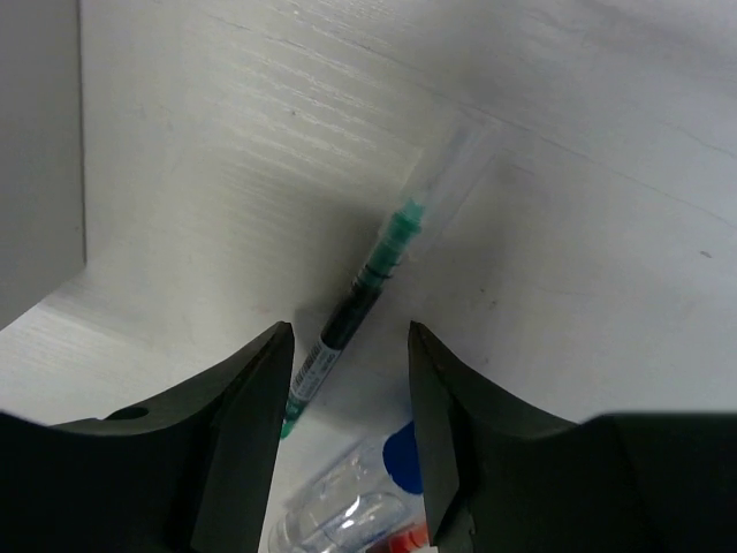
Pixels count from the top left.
The distance between the lens and the green pen at [359, 301] is 6 inches.
